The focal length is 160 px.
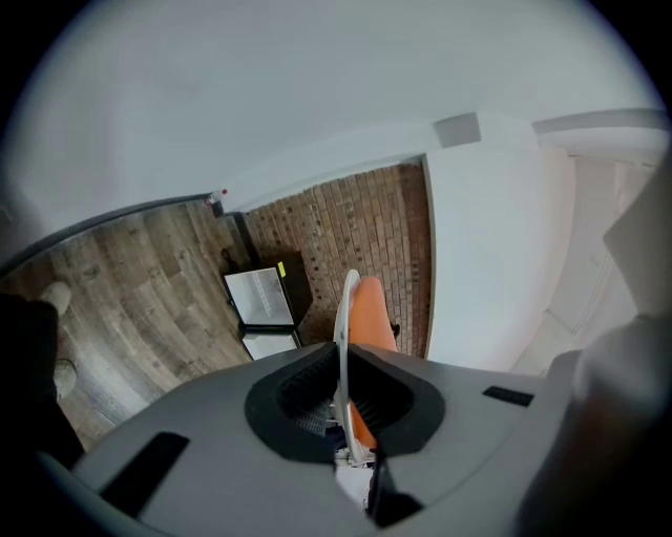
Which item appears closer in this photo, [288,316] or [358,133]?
[358,133]

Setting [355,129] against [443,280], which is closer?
[355,129]

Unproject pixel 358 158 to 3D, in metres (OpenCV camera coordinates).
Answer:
(0.107, -0.573, 0.724)

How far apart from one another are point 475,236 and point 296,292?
1.236 m

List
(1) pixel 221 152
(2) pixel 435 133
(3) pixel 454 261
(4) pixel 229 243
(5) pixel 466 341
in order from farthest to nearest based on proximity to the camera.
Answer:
(5) pixel 466 341 > (4) pixel 229 243 > (3) pixel 454 261 > (2) pixel 435 133 > (1) pixel 221 152

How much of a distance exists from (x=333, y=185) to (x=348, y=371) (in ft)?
3.550

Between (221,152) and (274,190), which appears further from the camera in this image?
(274,190)

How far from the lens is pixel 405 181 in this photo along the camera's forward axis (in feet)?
3.007

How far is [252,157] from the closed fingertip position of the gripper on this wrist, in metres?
0.907

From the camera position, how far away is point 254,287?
3.326 ft

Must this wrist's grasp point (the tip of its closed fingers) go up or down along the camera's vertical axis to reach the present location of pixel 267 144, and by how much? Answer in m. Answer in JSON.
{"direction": "up", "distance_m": 0.603}

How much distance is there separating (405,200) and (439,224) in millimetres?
272

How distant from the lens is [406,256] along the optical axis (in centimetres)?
113.7

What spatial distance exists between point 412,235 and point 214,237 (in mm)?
1400

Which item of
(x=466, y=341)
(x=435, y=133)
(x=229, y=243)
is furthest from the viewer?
(x=466, y=341)

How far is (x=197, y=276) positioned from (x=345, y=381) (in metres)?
1.104

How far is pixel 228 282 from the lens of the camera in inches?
37.21

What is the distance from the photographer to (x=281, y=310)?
3.336ft

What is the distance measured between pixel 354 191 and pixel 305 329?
1382 millimetres

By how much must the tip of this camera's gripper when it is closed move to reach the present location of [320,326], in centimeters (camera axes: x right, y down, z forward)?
(-18.0, 52.9, 142.9)

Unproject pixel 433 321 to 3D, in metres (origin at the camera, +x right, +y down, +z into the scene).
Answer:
(0.807, 0.447, 1.196)

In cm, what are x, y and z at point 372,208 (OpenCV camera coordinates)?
(23.1, -41.1, 101.9)

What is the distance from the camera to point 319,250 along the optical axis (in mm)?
1187

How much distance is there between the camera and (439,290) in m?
1.060

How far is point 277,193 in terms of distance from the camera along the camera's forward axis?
94.9 centimetres

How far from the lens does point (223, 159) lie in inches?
20.73

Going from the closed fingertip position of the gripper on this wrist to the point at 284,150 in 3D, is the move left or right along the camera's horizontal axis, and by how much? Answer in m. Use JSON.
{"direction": "left", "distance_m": 0.284}
